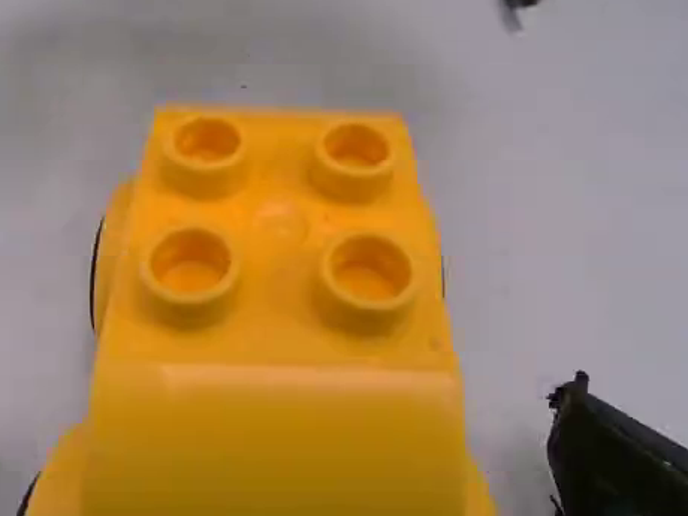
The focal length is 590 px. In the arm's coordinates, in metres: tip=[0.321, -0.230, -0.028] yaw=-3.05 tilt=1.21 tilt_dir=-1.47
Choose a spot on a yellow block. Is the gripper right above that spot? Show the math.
Yellow block: at (274, 424)
Going straight down, the gripper lands at: (265, 425)
Gap right in the image ~ 0.002 m
Gap up in the image ~ -0.014 m
Image right, in the arm's axes = (cos(yaw), sin(yaw)) = (cos(-3.05), sin(-3.05)) = (-0.996, -0.091)
Image up, in the arm's axes = (-sin(yaw), cos(yaw)) = (0.091, -0.996)
Move = gap right * image right + gap up * image up = 0.002 * (-0.996, -0.091) + (-0.014) * (0.091, -0.996) = (-0.003, 0.014) m
Target = tip + move = (0.321, -0.230) + (-0.003, 0.014) = (0.318, -0.216) m
Length of the move = sqrt((-0.003)**2 + 0.014**2) = 0.014 m
Lined up (within 0.02 m)? 0.014 < 0.02, so yes
